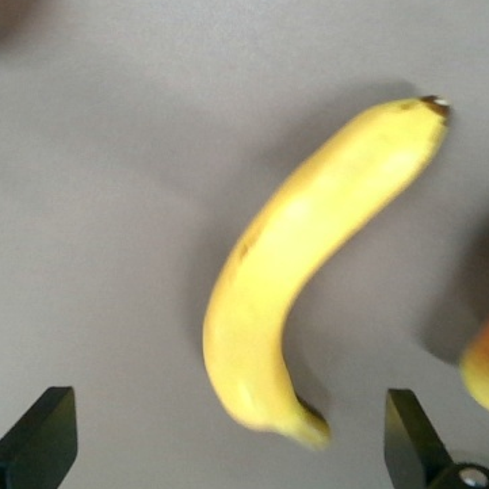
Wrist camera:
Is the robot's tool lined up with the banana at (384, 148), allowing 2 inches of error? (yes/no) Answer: No
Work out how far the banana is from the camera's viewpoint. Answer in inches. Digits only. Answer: 8
